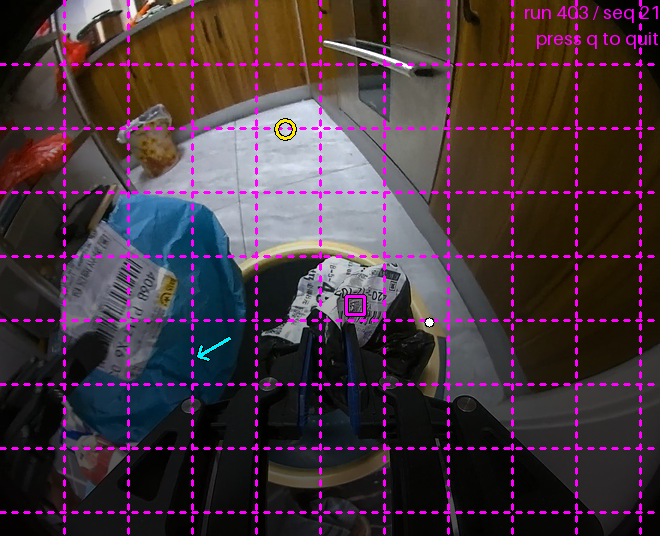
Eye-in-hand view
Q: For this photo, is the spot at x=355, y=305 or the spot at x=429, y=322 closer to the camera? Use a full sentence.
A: Measured from the camera, the closer of the spot at x=355, y=305 and the spot at x=429, y=322 is the spot at x=355, y=305.
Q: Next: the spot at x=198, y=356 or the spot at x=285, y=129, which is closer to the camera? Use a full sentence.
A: Measured from the camera, the closer of the spot at x=198, y=356 and the spot at x=285, y=129 is the spot at x=198, y=356.
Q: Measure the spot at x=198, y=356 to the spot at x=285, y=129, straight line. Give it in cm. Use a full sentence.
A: The 3D distance between the spot at x=198, y=356 and the spot at x=285, y=129 comes to 111.0 cm.
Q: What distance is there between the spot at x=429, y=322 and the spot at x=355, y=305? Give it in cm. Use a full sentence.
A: The segment joining the spot at x=429, y=322 and the spot at x=355, y=305 has a length of 14.7 cm.
